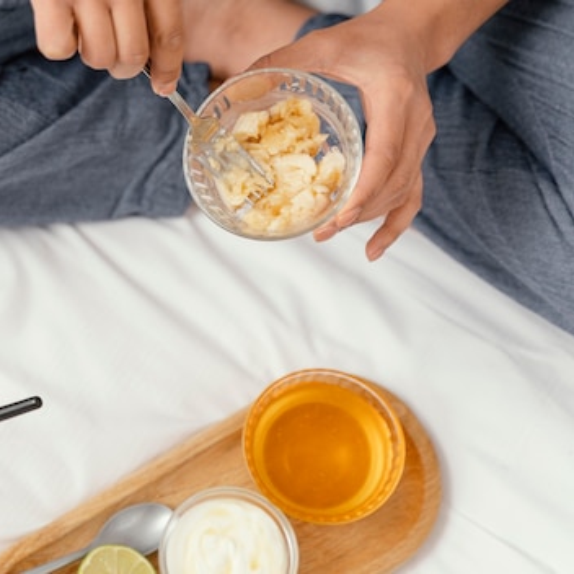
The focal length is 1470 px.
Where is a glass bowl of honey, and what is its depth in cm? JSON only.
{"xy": [325, 445], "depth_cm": 93.9}
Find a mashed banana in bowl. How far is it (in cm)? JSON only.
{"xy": [281, 152], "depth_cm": 81.2}
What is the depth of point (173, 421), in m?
0.964
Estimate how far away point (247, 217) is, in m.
0.805
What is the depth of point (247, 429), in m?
0.921
